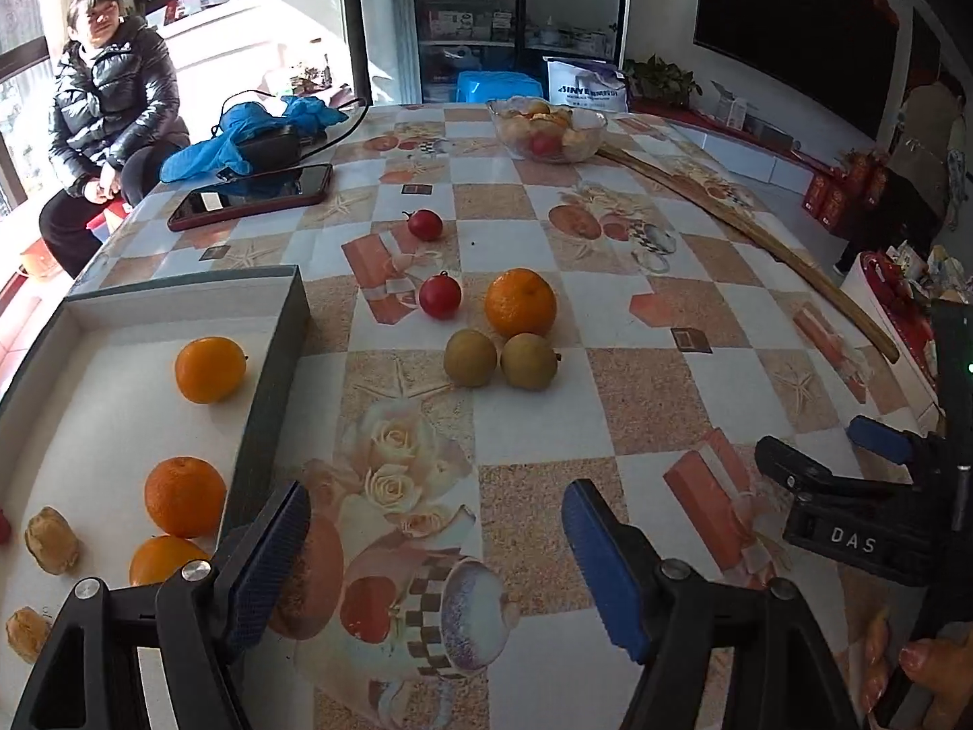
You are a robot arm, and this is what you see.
1. Which side of the frame, left or right, would you cut away to lose the orange located at (521, 304) while keeping the phone? Answer in JSON.
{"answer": "right"}
2. A robot reported the small red fruit located at (439, 294) as the less distant object compared with the phone. Was that report accurate? Answer in JSON.
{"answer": "yes"}
3. If the photo were rotated 180 degrees, would the small red fruit located at (439, 294) be to the left or right of the phone? Answer in JSON.
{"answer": "left"}
4. Assuming the small red fruit located at (439, 294) and the phone were identical in real size, which would cover more pixels, the phone or the small red fruit located at (439, 294)? Answer in JSON.
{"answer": "the small red fruit"}
